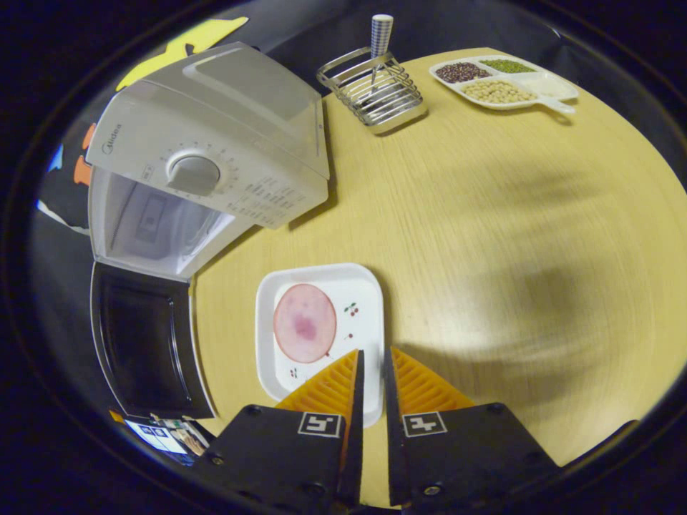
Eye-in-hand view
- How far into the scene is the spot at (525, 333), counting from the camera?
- Approximately 0.100 m.
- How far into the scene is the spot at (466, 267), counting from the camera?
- Approximately 0.135 m.
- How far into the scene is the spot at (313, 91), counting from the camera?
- Approximately 0.305 m.
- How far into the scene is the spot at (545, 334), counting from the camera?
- Approximately 0.091 m.
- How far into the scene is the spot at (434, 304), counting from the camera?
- Approximately 0.142 m.
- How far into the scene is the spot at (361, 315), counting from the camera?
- Approximately 0.165 m.
